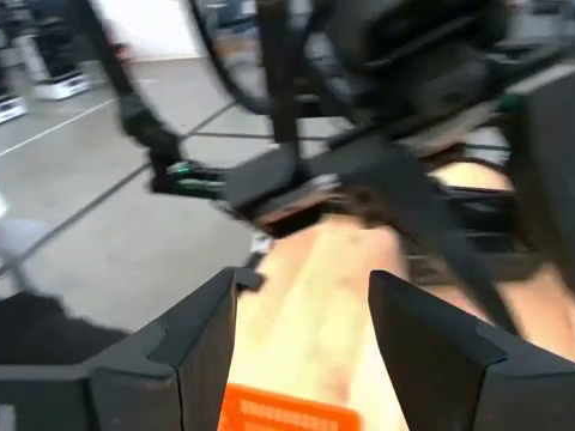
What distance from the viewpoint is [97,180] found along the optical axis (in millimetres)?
2737

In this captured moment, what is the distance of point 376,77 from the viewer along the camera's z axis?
0.471ft

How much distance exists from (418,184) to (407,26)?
5.4 centimetres

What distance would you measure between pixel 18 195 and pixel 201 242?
1.66 meters

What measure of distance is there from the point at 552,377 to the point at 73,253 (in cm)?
230.7

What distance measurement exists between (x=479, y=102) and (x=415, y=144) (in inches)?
1.04

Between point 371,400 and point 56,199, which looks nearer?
point 371,400

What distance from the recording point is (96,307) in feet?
5.47

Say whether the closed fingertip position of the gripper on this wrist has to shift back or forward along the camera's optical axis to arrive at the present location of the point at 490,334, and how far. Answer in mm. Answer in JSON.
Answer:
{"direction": "back", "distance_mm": 39}

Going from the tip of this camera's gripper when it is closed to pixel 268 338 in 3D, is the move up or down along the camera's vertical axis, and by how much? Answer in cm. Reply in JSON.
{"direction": "down", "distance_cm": 10.9}

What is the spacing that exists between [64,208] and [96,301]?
1036 millimetres

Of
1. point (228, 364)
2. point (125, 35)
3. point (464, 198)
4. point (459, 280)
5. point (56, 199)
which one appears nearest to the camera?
point (228, 364)

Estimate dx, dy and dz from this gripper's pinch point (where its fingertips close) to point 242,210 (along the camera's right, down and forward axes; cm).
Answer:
(-2.5, -2.1, 4.8)

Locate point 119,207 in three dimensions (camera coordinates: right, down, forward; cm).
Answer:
(-104.8, -4.9, 237.7)

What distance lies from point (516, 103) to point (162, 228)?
2.14m

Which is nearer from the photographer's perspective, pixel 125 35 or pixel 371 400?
pixel 371 400

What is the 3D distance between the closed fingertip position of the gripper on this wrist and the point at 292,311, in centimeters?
33.4

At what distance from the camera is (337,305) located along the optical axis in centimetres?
43.1

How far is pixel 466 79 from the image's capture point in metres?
0.14

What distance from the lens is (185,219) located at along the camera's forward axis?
85.66 inches

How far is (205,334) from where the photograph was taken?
0.07 meters

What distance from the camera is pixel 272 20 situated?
17.90 inches

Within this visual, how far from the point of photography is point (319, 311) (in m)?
0.43

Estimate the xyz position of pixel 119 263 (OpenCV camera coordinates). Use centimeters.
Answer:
(-83.9, 24.1, 190.1)

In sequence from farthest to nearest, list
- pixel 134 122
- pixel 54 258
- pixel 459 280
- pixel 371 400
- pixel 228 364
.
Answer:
pixel 54 258 → pixel 134 122 → pixel 371 400 → pixel 459 280 → pixel 228 364

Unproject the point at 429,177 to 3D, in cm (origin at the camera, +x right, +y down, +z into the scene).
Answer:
(5.1, -1.4, 14.2)

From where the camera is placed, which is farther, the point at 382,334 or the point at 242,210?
the point at 242,210
